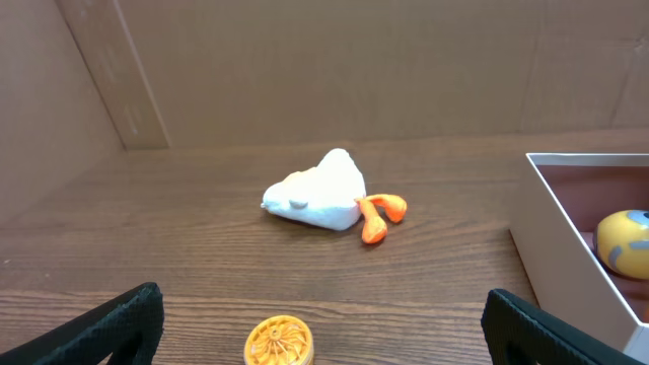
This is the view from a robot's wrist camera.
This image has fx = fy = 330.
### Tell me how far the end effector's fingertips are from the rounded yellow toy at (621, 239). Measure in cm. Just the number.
30.4

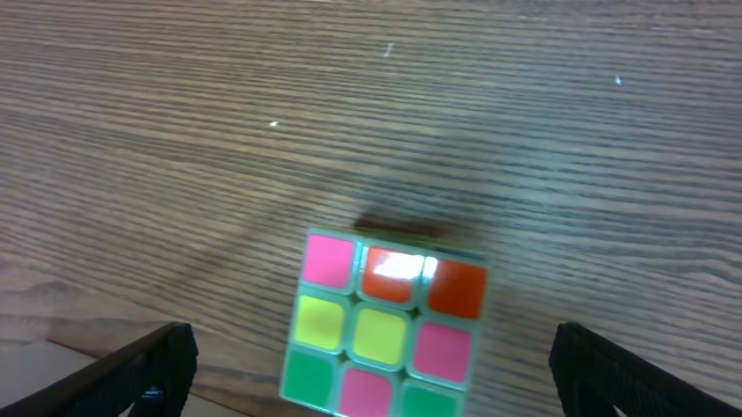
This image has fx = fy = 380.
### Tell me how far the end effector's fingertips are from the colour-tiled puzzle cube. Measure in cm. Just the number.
1.8

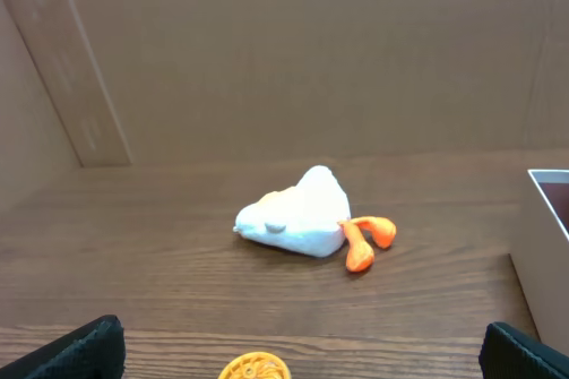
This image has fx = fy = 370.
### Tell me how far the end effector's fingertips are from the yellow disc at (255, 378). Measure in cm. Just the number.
17.5

